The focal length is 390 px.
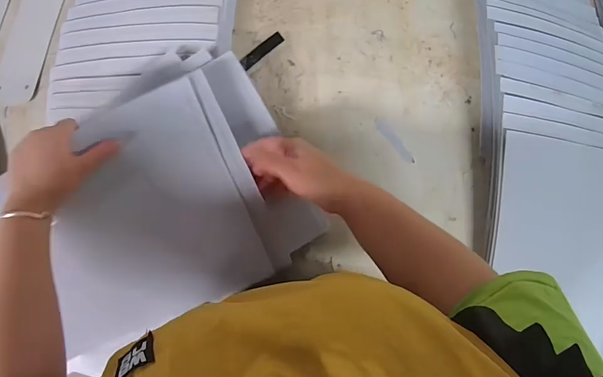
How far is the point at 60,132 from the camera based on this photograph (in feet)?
1.105

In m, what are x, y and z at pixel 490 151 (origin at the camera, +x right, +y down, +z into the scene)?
(0.272, -0.059, 0.507)

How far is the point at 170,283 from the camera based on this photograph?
44.4cm

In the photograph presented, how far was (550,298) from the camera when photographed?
26.9 cm

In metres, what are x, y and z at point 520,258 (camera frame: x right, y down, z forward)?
(0.306, 0.085, 0.467)

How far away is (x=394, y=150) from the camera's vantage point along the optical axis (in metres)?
0.522

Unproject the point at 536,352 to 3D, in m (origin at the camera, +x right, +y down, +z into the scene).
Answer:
(0.154, 0.096, 0.196)

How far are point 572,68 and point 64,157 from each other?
2.303 ft

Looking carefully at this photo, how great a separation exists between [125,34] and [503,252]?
0.612m

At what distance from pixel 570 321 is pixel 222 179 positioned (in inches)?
15.28

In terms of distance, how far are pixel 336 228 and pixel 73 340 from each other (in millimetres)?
406

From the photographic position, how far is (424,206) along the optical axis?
519 millimetres

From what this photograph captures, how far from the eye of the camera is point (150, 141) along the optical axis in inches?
16.75

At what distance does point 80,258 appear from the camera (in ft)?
1.400

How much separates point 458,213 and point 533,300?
0.263 meters

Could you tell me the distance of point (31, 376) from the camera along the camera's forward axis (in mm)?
255

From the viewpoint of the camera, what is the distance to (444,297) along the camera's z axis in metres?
0.340
